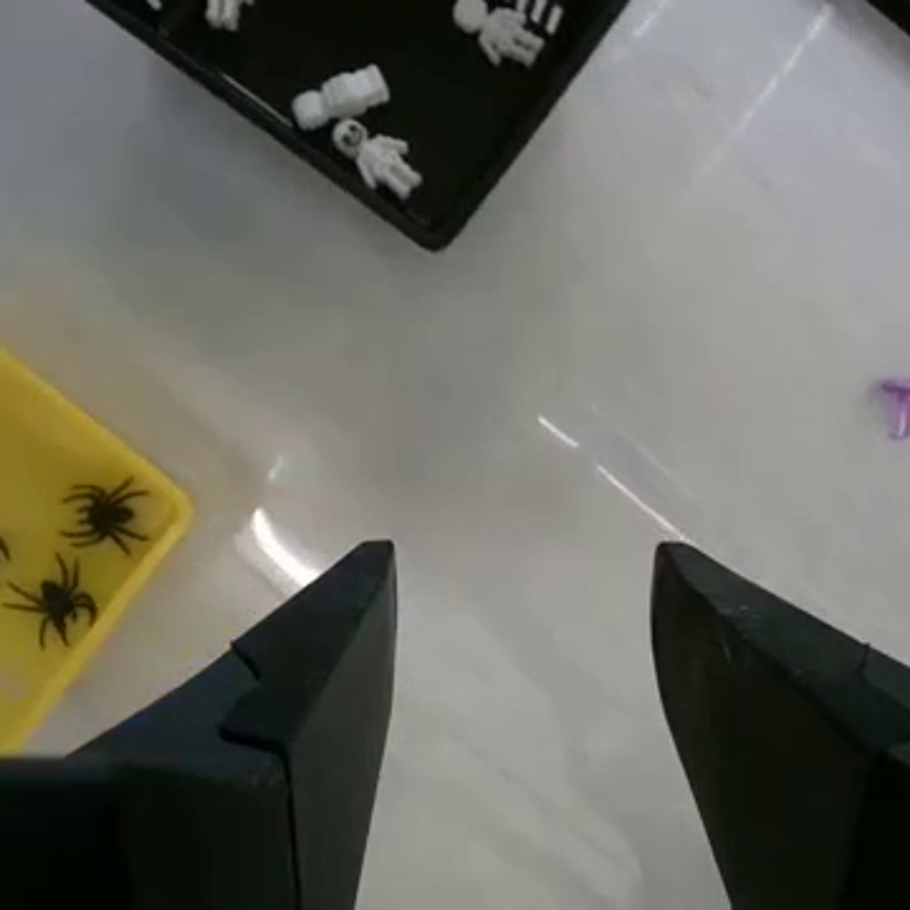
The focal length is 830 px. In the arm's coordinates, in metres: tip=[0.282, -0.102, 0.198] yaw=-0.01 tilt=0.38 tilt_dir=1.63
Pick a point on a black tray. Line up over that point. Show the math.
Black tray: at (393, 92)
Where the gripper would land: (506, 510)
Gap right in the image ≈ -0.043 m
Gap up in the image ≈ 0.157 m
Image right, in the arm's axes = (cos(yaw), sin(yaw)) = (cos(-0.01), sin(-0.01)) = (1.000, -0.010)
Image up, in the arm's axes = (-sin(yaw), cos(yaw)) = (0.010, 1.000)
Move = gap right × image right + gap up × image up = -0.043 × (1.000, -0.010) + 0.157 × (0.010, 1.000) = (-0.041, 0.157) m
Goal = tip + move = (0.282, -0.102) + (-0.041, 0.157) = (0.241, 0.055) m
Length of the move = √((-0.041)² + 0.157²) = 0.162 m
Lined up before the move (within 0.02 m)? 0.162 ≥ 0.02, so no
